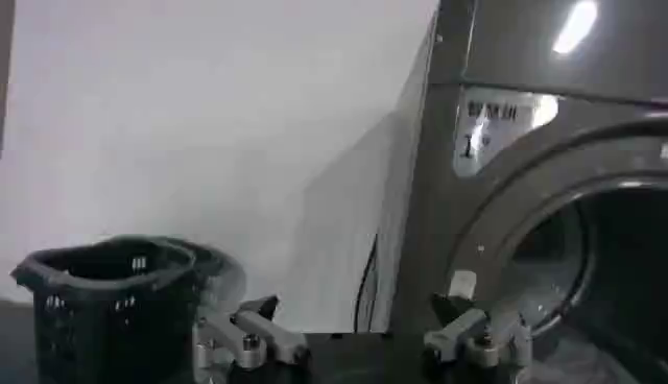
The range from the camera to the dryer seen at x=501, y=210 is 4 centimetres.
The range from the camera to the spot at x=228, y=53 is 10 centimetres.
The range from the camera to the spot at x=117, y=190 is 11 centimetres.
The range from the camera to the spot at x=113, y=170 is 11 centimetres.
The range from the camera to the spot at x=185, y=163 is 11 centimetres.
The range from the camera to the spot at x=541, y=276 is 10 centimetres.
